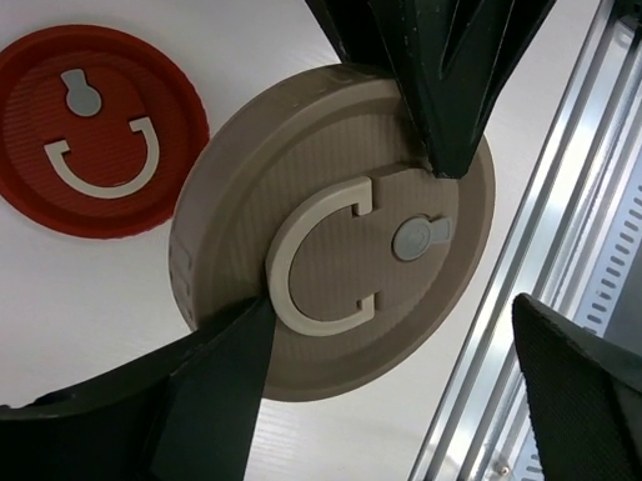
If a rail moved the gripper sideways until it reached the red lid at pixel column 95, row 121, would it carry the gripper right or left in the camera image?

left

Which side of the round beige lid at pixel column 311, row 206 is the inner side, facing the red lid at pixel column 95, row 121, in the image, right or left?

left

